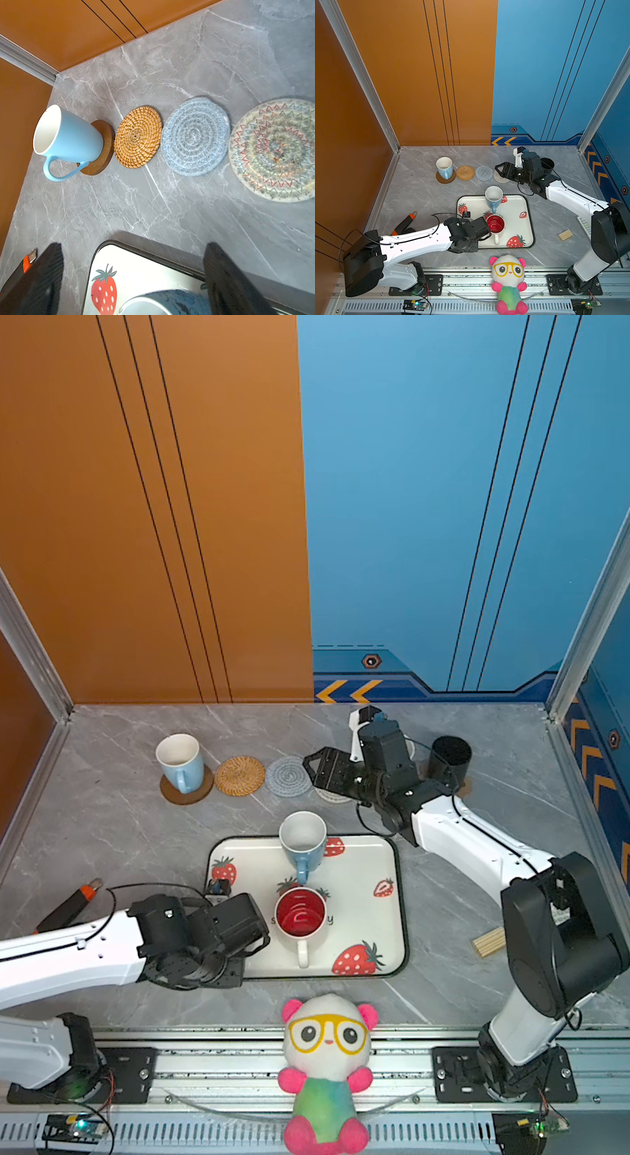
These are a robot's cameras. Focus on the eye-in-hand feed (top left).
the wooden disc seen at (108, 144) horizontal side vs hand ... left
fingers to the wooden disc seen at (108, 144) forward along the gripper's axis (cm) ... 28.9
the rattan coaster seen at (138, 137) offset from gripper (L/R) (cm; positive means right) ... 0.7
